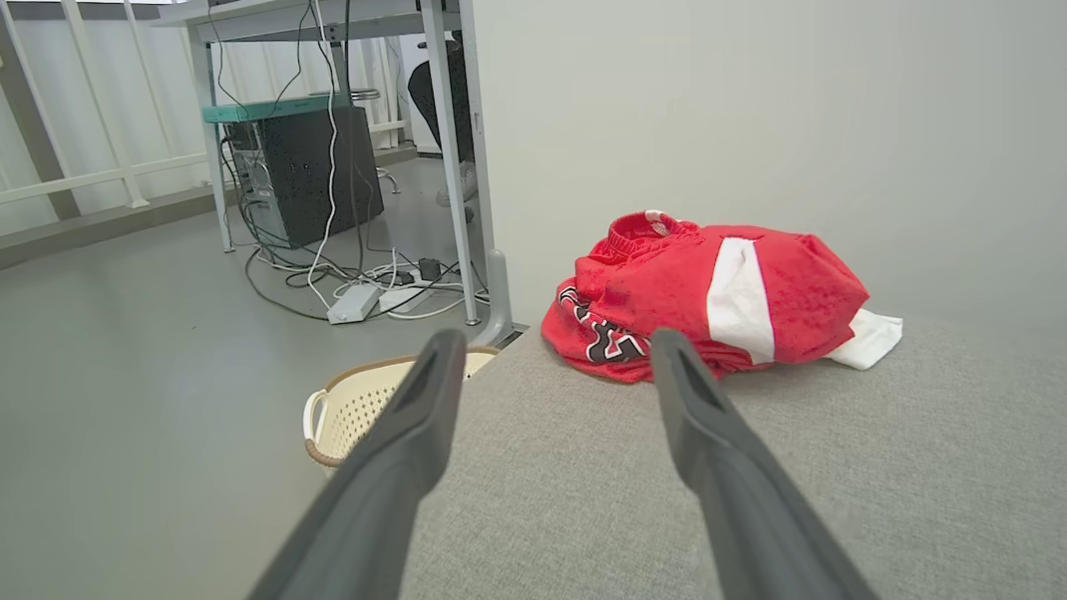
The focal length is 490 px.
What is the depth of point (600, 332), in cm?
36.5
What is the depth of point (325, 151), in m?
1.811
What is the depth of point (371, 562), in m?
0.064
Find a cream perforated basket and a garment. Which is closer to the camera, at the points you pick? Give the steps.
Cream perforated basket: pixel (341, 407), depth ~ 78.2 cm
Garment: pixel (749, 287), depth ~ 30.9 cm
Comparison: 30.9 < 78.2
Closer to the camera: garment
